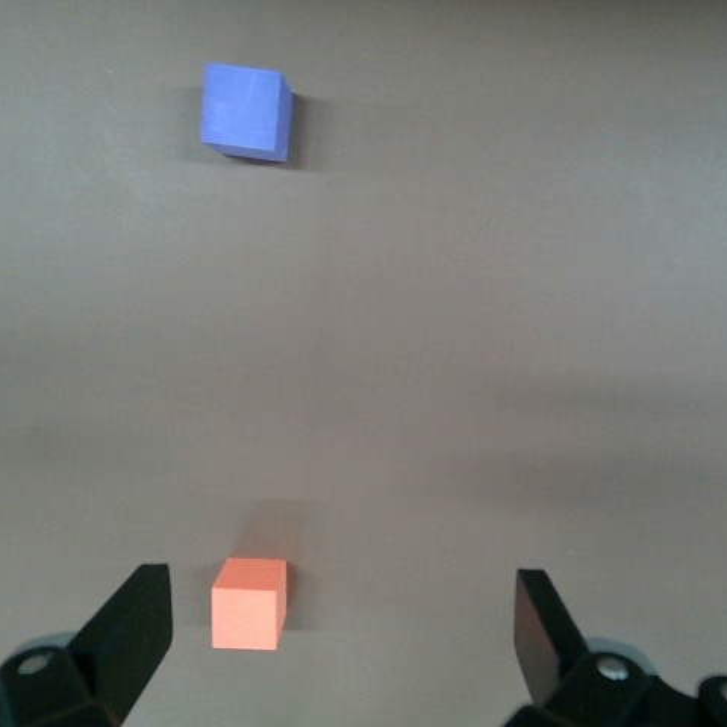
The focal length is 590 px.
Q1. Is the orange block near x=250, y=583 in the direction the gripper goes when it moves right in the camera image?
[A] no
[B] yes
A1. [A] no

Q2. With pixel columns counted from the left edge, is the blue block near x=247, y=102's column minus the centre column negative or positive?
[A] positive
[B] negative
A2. [B] negative

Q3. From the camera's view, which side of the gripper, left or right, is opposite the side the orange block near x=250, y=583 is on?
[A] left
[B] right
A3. [B] right

